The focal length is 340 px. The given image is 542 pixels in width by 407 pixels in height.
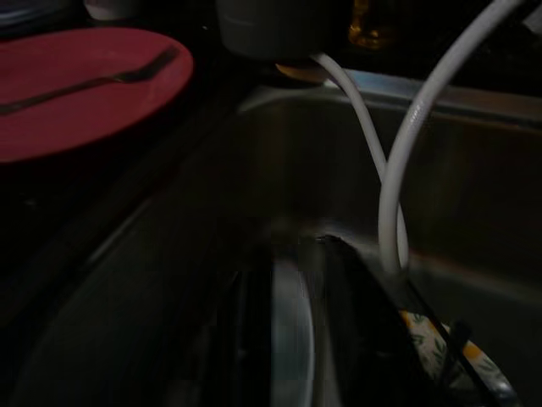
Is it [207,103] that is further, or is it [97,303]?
[207,103]

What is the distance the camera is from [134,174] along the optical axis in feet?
0.770

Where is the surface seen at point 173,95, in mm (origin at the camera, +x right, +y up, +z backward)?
(-76, 76, -268)

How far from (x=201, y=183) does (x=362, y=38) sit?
0.197 meters

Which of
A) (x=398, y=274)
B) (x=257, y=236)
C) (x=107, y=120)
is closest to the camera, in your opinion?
(x=398, y=274)

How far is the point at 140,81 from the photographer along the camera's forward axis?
31.2 centimetres

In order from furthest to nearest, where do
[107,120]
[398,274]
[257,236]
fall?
[257,236]
[107,120]
[398,274]

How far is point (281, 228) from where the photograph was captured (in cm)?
41.7

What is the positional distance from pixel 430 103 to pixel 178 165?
7.00 inches

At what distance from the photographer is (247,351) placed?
6.6 cm

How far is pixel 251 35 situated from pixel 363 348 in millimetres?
282

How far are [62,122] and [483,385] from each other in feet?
1.316

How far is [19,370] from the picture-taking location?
17.5 centimetres

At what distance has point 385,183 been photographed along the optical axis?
0.213 metres

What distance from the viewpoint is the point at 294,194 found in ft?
1.295

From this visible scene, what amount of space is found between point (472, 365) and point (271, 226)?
240 mm

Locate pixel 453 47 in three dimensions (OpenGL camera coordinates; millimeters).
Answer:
(102, 81, -190)

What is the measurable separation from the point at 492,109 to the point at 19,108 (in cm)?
37.9

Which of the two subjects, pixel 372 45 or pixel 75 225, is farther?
pixel 372 45

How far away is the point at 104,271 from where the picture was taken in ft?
0.711

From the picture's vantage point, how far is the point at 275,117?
33.3cm

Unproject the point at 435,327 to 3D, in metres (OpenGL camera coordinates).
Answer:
(0.156, -0.127, -0.318)

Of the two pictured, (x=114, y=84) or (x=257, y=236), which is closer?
(x=114, y=84)
